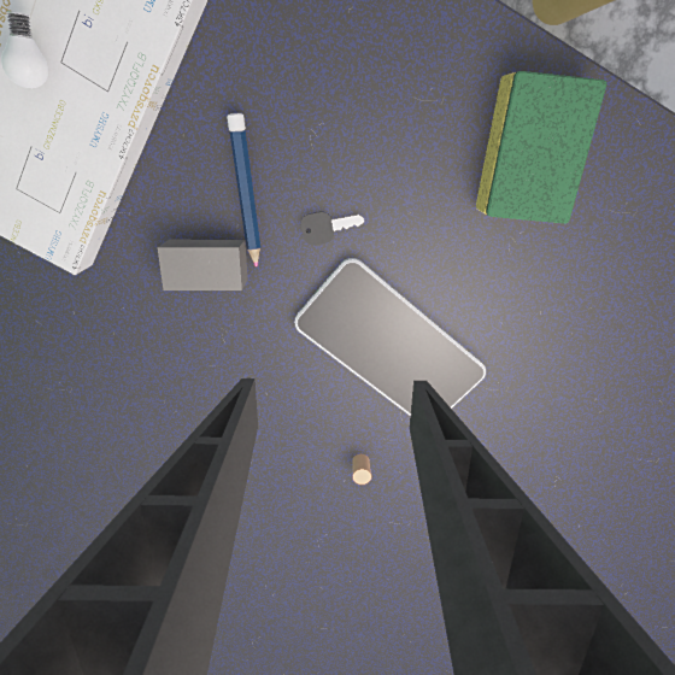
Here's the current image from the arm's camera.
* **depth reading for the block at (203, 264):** 13.8 in
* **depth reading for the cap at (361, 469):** 16.9 in
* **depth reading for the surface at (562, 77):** 11.8 in
